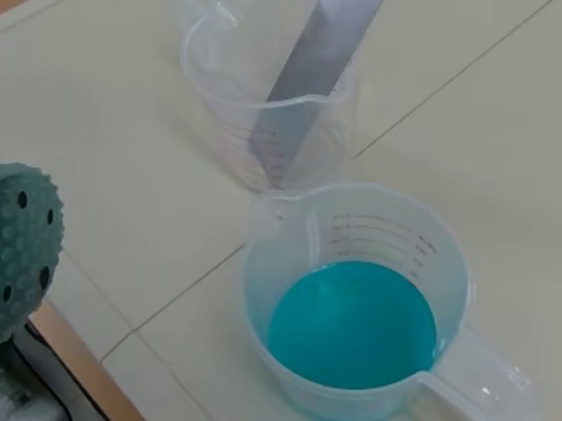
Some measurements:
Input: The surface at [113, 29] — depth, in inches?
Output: Approx. 19 in.
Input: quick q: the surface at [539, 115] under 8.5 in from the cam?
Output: No.
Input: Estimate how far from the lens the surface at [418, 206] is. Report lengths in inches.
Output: Approx. 11 in.
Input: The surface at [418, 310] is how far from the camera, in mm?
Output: Approx. 305 mm.
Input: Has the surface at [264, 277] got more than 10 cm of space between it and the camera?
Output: Yes.
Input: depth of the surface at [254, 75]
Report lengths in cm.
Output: Approx. 40 cm.
